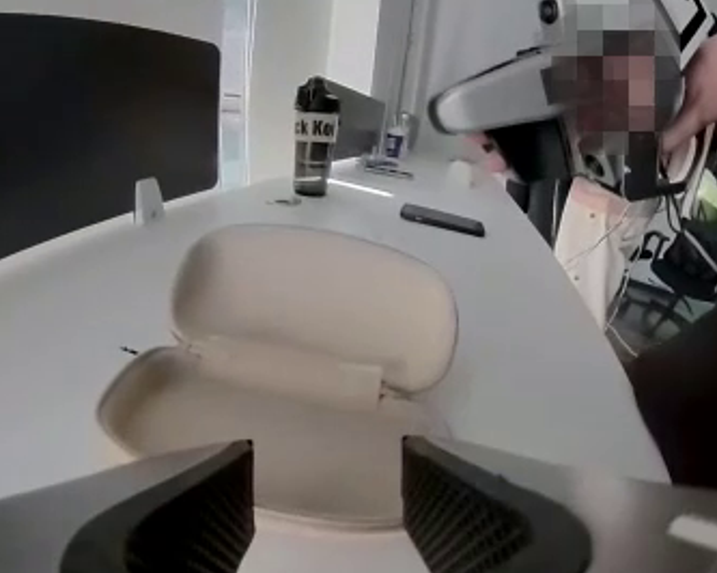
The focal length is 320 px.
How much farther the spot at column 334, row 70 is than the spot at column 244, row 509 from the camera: 127 centimeters.
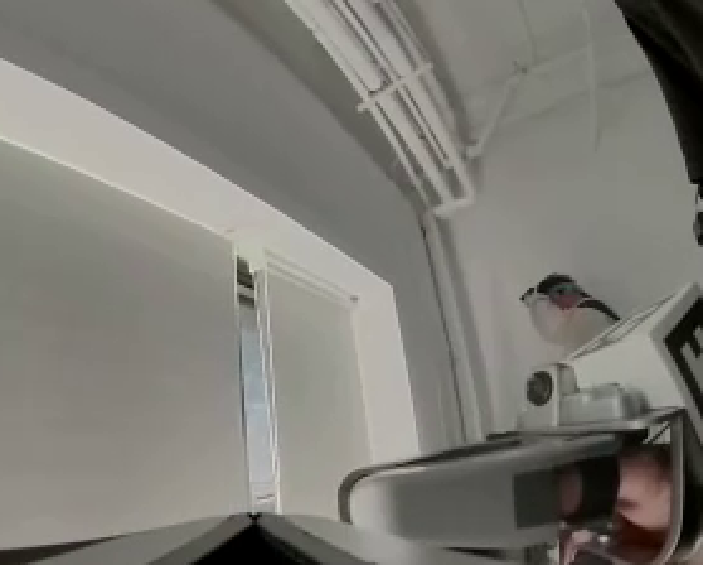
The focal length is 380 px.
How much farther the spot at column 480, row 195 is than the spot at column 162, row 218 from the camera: 252 centimeters.
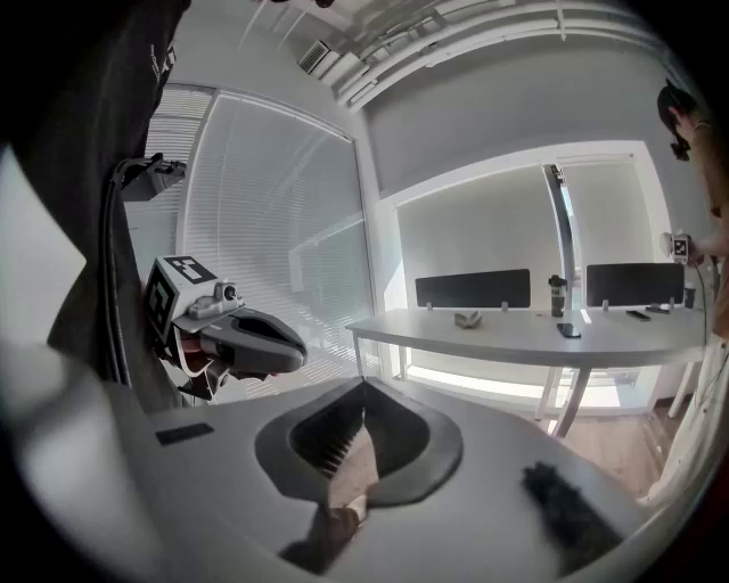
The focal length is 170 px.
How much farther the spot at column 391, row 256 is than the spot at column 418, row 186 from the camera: 29 centimeters.
